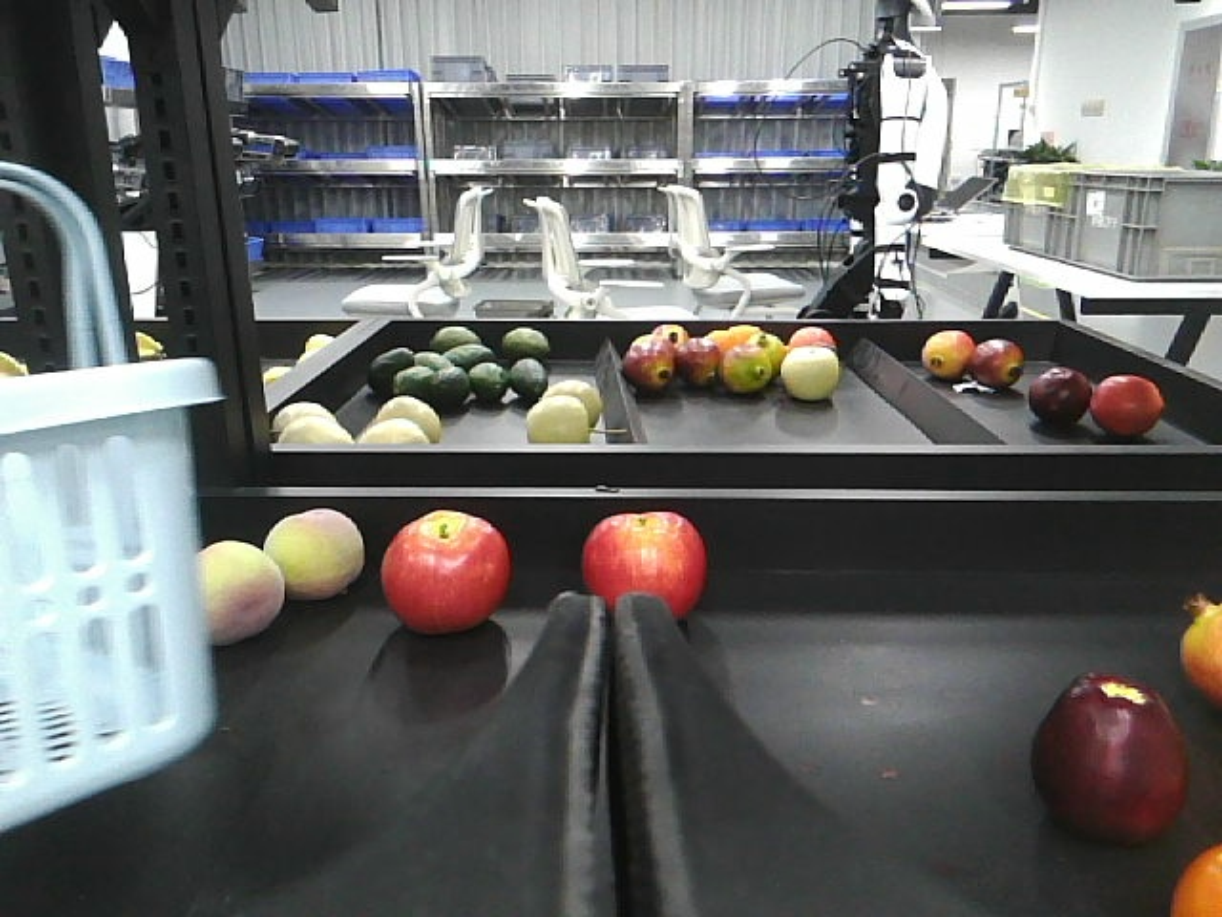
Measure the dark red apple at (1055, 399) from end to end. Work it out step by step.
Actual size ≈ 7.5 cm
Edge pixels: (1039, 416), (1082, 373)
Apparent size = √((1082 − 1039)² + (416 − 373)²) = 61 px
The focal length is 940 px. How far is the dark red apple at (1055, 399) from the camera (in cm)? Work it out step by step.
Depth = focal length × actual size ÷ apparent size = 940 × 7.5 ÷ 61 = 115.6 cm
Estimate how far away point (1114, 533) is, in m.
0.834
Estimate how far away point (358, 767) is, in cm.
58.8
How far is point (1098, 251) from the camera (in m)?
2.160
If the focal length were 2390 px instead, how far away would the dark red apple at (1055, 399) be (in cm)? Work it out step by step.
Depth = focal length × actual size ÷ apparent size = 2390 × 7.5 ÷ 61 = 293.9 cm
